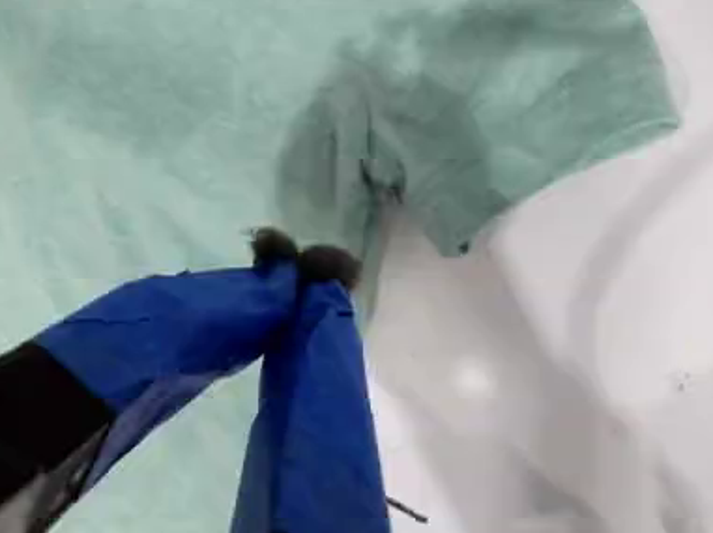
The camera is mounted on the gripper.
how far away is pixel (672, 404) from the camera in this shot
(1) 0.876 metres
(2) 0.259 metres
(3) 0.476 metres
(4) 0.141 metres

(2)

Give the 3D distance separating pixel (410, 83) and pixel (552, 468).
(1) 0.119 metres
(2) 0.056 metres

(1)

At what distance from the camera does pixel (552, 468) appear?
(1) 0.273 metres
(2) 0.497 metres

(1)

dist pixel (528, 202) to pixel (431, 107)?
(1) 0.017 metres
(2) 0.037 metres
(3) 0.004 metres
(4) 0.008 metres

(2)

How far away does pixel (436, 100) sit from the point where this was shot?
(1) 0.151 metres
(2) 0.431 metres
(3) 0.255 metres
(4) 0.729 metres

(3)

